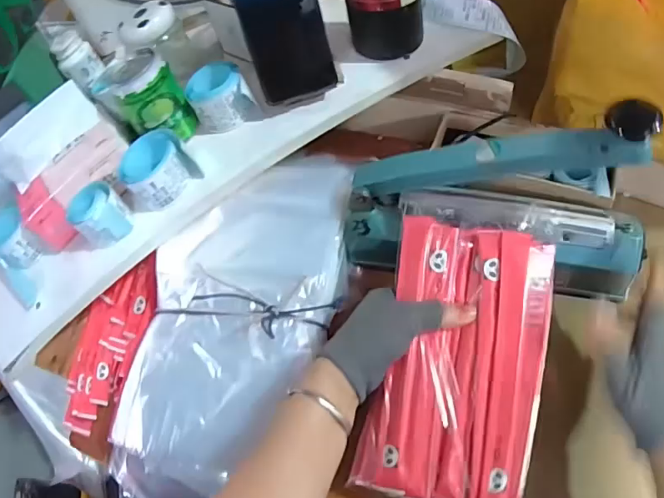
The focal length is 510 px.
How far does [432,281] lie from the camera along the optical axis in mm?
422

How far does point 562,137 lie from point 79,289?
486 millimetres

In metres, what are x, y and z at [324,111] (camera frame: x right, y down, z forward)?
(-0.012, -0.149, 0.539)

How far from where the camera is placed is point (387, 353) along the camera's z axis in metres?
0.40

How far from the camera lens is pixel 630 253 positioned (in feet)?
1.43

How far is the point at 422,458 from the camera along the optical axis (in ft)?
1.27

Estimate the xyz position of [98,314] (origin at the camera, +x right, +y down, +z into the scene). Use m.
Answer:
(-0.274, 0.064, 0.549)

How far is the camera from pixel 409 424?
39.6 cm

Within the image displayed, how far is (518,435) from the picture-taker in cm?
36.9

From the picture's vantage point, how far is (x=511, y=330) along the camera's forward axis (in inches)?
15.16

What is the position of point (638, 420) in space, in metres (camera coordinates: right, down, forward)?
(0.224, 0.119, 0.310)

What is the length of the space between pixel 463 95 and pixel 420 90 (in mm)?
48

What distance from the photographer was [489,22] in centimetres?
55.4

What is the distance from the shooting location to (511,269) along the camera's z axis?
398mm
